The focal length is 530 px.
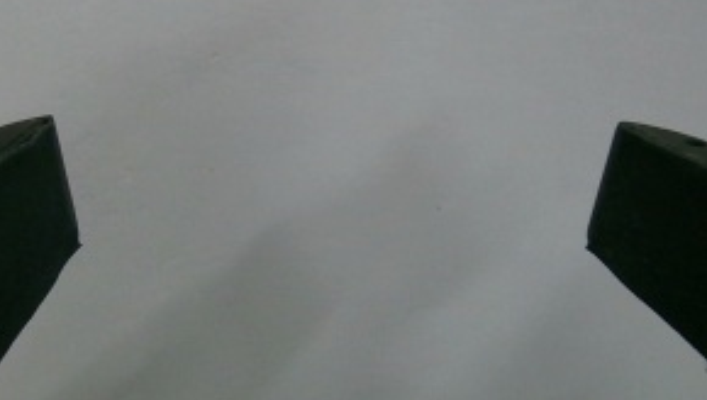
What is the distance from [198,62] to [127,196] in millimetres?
49

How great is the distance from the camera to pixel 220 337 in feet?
0.45

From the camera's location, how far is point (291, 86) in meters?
0.17

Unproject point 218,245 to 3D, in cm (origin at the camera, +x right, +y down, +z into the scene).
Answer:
(-3.8, 1.3, 14.6)

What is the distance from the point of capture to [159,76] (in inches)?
6.37

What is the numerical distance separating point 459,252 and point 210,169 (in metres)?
0.08

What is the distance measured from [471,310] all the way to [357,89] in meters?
0.07

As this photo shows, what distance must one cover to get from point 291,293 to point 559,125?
0.10m

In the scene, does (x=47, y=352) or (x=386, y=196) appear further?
(x=386, y=196)

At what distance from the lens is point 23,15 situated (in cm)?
16.3

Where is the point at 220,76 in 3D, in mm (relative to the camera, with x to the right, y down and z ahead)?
(-43, -39, 165)

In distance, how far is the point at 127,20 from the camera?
0.550 ft

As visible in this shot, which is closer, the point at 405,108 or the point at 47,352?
the point at 47,352

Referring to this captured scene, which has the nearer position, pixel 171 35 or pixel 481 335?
pixel 481 335

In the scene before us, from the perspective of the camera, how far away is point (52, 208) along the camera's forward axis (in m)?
0.08

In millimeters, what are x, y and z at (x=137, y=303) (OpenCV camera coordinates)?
(-58, 28, 137)

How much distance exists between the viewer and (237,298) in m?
0.14

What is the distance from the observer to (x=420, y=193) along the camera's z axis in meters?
0.16

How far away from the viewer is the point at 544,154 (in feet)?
0.56

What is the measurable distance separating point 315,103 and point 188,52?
0.147 feet

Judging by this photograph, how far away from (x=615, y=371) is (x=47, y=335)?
15.0 cm
